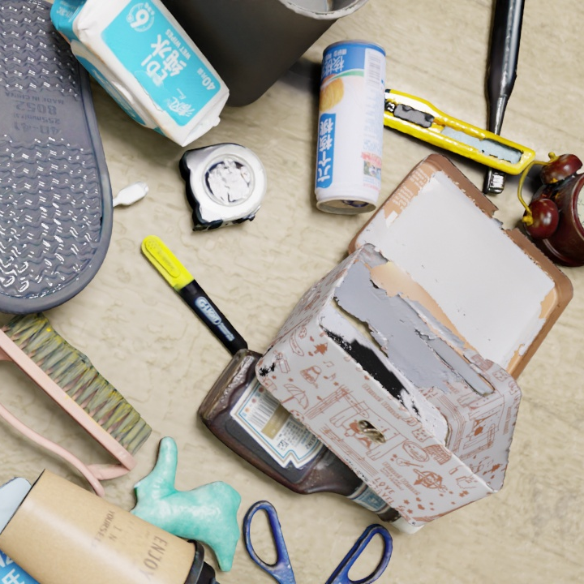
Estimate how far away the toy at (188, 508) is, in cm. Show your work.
Opposite edges: (133, 486), (235, 551)
True size: about 9.2 cm
Size in the image = sqrt((235 - 133)^2 + (551 - 486)^2) = 121 px
Focal length: about 740 px
Depth = focal length * true size / size in the image = 740 * 9.2 / 121 = 56.3 cm
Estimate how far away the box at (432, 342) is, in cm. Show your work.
Opposite edges: (536, 248), (334, 453)
True size: about 22.9 cm
Size in the image = sqrt((536 - 334)^2 + (453 - 248)^2) = 288 px
Depth = focal length * true size / size in the image = 740 * 22.9 / 288 = 58.8 cm
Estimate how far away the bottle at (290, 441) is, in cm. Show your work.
Opposite edges: (241, 349), (402, 529)
True size: about 19.0 cm
Size in the image = sqrt((402 - 241)^2 + (529 - 349)^2) = 241 px
Depth = focal length * true size / size in the image = 740 * 19.0 / 241 = 58.3 cm
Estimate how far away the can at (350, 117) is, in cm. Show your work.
Opposite edges: (356, 41), (347, 215)
True size: about 14.4 cm
Size in the image = sqrt((356 - 347)^2 + (215 - 41)^2) = 174 px
Depth = focal length * true size / size in the image = 740 * 14.4 / 174 = 61.2 cm
